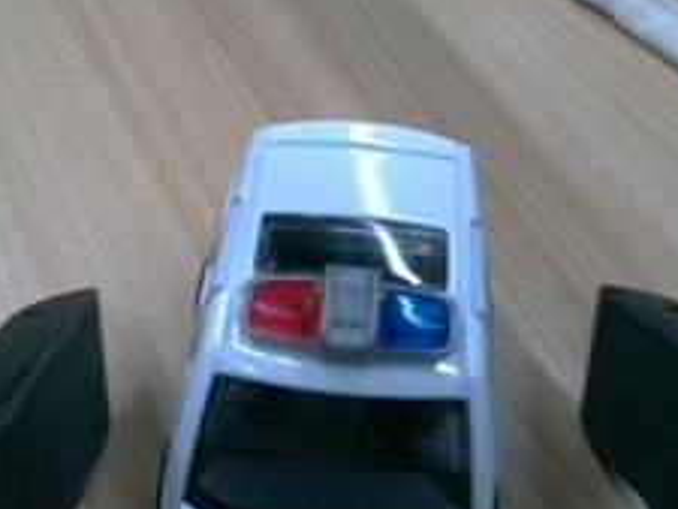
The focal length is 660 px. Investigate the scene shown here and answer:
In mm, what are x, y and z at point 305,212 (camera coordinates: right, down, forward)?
(-4, -5, 80)

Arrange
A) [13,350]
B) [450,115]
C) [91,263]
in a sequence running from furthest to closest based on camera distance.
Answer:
[450,115]
[91,263]
[13,350]

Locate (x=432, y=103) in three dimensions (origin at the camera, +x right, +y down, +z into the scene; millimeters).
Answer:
(19, -31, 140)

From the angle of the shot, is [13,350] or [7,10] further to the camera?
[7,10]

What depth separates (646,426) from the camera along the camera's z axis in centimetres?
7.9

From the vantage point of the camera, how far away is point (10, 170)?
0.126m

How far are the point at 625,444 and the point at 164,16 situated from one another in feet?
0.425

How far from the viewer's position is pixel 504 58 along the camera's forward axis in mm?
148

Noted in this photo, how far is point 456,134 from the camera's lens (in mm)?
136

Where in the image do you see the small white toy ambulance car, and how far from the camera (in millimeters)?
(335, 371), 69 millimeters

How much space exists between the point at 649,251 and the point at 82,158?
10.9cm

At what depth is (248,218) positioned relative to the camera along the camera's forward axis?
0.080 metres

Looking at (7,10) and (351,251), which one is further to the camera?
(7,10)

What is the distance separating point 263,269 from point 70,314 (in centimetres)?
2.5

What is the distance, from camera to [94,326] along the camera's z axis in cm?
8.2

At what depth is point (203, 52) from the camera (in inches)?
5.74

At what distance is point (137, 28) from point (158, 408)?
0.299 ft

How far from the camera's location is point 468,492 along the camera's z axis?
0.234 ft
